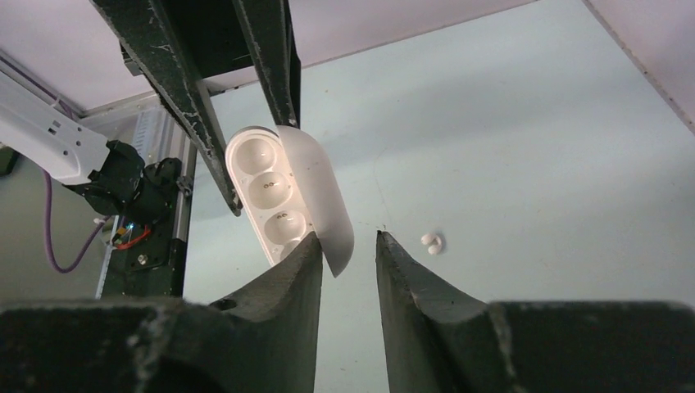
- Which sits closer to the camera, the surface at (x=12, y=251) or the surface at (x=357, y=187), in this frame? Format: JSON
- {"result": "surface at (x=357, y=187)"}
- Which sits closer to the camera, the surface at (x=100, y=157) or the surface at (x=67, y=62), in this frame? Format: JSON
- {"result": "surface at (x=100, y=157)"}
- Which sits closer to the camera, the surface at (x=282, y=196) or the surface at (x=142, y=180), in this frame? Format: JSON
- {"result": "surface at (x=282, y=196)"}
- At what distance from the camera does the surface at (x=287, y=92) appear in mm? Format: JSON
- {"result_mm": 138}
- What is the distance between the surface at (x=282, y=196) and the surface at (x=100, y=157), measured point to point in mm? Format: JSON
- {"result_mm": 429}
- Based on this photo, what's the distance between the surface at (x=142, y=180) and the surface at (x=67, y=62) in mm? Format: JSON
- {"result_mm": 371}
